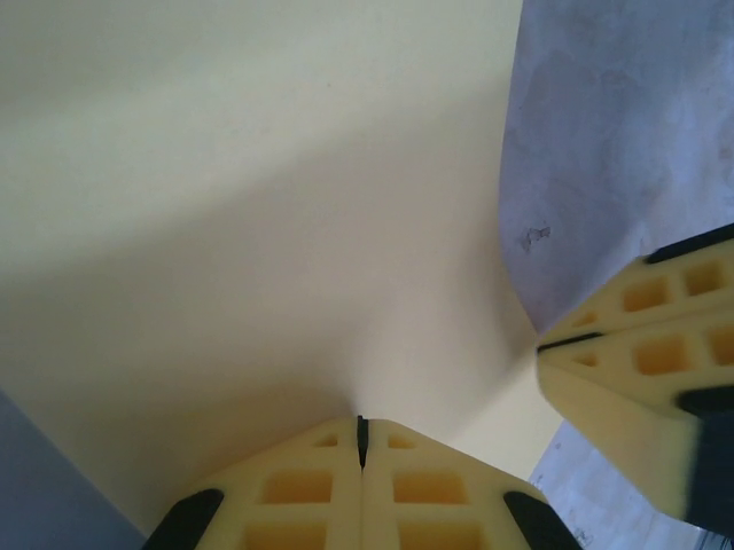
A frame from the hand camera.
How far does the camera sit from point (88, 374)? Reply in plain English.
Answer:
About 66 mm.
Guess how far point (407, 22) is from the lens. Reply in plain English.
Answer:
That's 98 mm.
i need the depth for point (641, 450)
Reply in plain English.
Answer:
Estimated at 90 mm.
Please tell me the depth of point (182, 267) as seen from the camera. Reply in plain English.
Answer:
I'd estimate 73 mm.
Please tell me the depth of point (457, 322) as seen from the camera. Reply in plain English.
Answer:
114 mm or so.
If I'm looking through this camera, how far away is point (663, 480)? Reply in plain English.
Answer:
About 90 mm.
